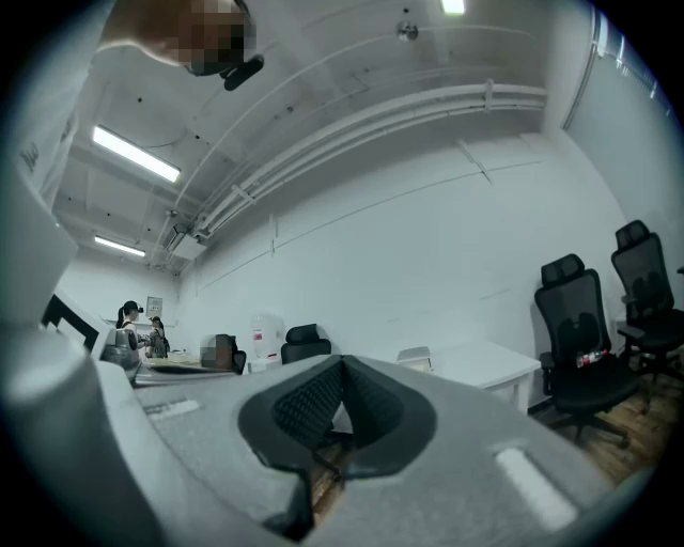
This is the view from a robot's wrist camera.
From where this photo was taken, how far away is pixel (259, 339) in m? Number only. 1.4
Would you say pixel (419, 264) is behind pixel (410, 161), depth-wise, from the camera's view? No.
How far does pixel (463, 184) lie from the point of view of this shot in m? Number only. 1.2
